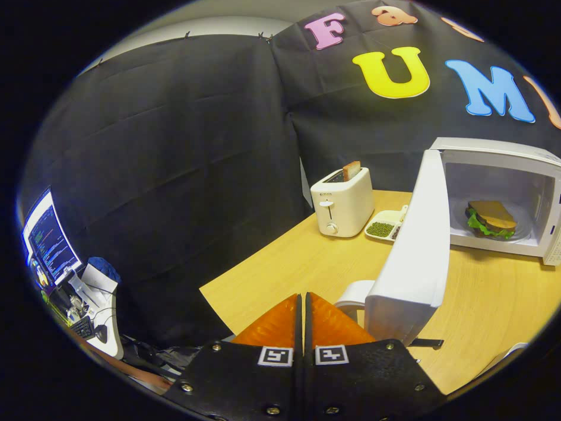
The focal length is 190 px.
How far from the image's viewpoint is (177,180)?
724 mm

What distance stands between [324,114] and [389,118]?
1.068 feet

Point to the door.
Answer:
(417, 253)

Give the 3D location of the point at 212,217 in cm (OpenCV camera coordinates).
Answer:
(-30.3, 3.4, 83.2)

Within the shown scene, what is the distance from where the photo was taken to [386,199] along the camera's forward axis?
65.0 centimetres

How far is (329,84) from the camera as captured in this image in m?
0.727

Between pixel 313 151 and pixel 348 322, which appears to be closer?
pixel 348 322

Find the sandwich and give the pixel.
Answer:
(490, 220)

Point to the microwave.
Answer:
(513, 199)

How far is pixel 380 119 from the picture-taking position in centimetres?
66.0

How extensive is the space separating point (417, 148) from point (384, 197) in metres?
0.282

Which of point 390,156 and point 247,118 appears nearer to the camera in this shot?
point 390,156

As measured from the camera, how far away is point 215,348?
6.3 cm

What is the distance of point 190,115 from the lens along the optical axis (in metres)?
0.693

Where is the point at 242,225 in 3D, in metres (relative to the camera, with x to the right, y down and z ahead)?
(-0.182, 0.083, 0.914)

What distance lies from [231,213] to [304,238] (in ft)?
1.426

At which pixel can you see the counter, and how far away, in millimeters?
[299,264], 467 millimeters

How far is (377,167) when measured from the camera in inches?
30.55

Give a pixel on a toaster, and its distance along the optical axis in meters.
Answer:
(342,202), 0.463 meters

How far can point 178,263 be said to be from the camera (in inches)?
29.90

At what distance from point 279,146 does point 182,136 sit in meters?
0.492

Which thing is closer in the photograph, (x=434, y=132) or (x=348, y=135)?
(x=434, y=132)
